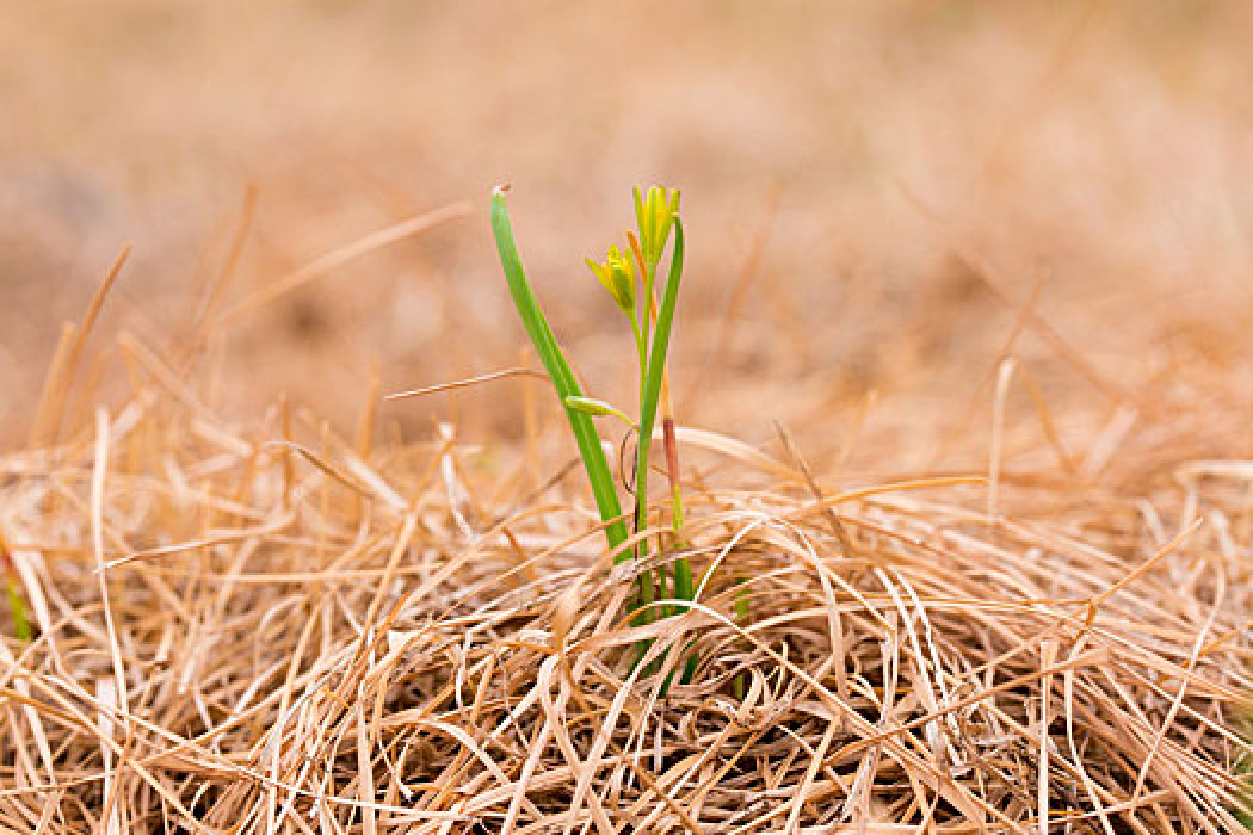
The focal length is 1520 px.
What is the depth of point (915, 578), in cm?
37.3
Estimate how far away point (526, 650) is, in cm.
34.5
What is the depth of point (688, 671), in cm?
34.7
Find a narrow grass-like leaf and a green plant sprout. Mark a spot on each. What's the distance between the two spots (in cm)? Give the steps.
Narrow grass-like leaf: pixel (559, 375), depth ~ 32.4 cm
Green plant sprout: pixel (650, 359), depth ~ 32.0 cm
Difference across the image ~ 2.0 cm
Depth difference = 32.4 - 32.0 = 0.4 cm
Straight-line distance = sqrt(difference across the image**2 + depth difference**2) = sqrt(2.0**2 + 0.4**2) = 2.0 cm
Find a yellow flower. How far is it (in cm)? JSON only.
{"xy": [655, 220], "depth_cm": 31.3}
